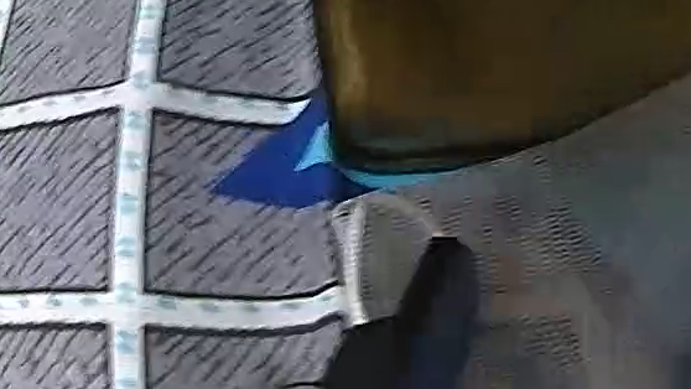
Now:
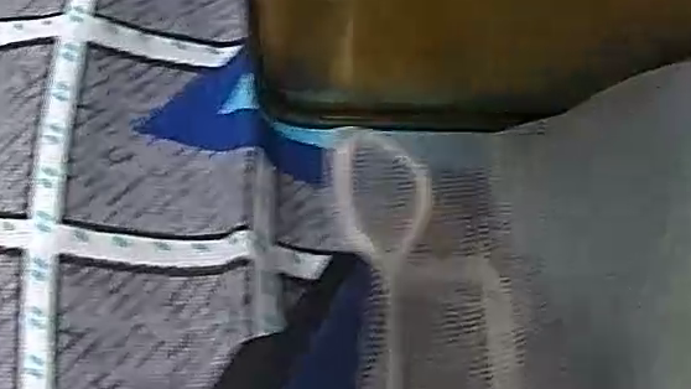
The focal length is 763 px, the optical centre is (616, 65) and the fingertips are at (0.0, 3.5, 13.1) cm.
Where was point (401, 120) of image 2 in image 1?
[482, 159]
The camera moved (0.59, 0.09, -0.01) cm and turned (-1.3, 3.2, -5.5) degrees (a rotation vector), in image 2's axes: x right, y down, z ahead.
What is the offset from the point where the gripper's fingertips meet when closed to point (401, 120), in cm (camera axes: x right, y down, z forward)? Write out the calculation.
Same point in image 1: (482, 159)
Lens distortion: too large to triangulate
Estimated depth ≈ 13.8 cm
Right of the camera = (x − centre x) × depth / focal length = (401 − 616) × 13.8 / 763 = -3.9 cm
Down from the camera = (y − centre y) × depth / focal length = (120 − 65) × 13.8 / 763 = 1.0 cm
From the fingertips = (right, down, depth) − fingertips = (-3.9, 1.0, 13.8) − (0.0, 3.5, 13.1) = (-3.9, -2.5, 0.7) cm
If I closed now, would that point be between the fingertips? no
